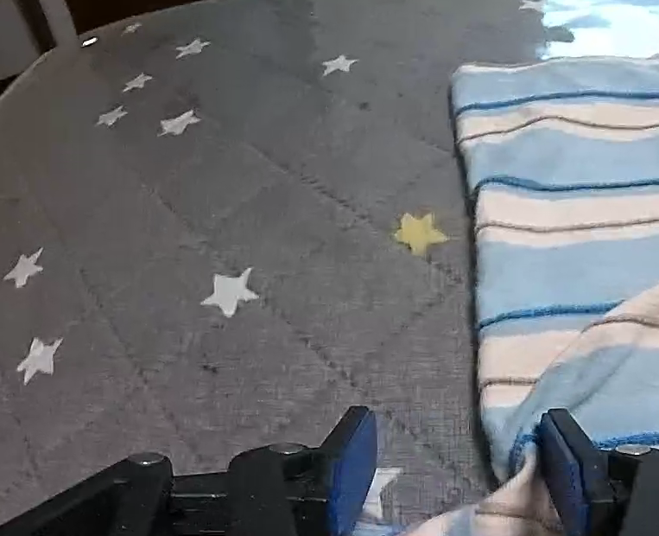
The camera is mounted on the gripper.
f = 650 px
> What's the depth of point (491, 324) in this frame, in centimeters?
It's about 18.4 centimeters away.
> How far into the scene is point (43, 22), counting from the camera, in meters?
That's 2.153 meters.
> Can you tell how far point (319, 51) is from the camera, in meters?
The camera is 0.382 meters from point (319, 51).
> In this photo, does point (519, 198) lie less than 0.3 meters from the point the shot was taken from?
yes
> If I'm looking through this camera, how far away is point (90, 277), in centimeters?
About 26.6 centimeters from the camera.
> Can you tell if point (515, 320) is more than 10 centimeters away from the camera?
yes
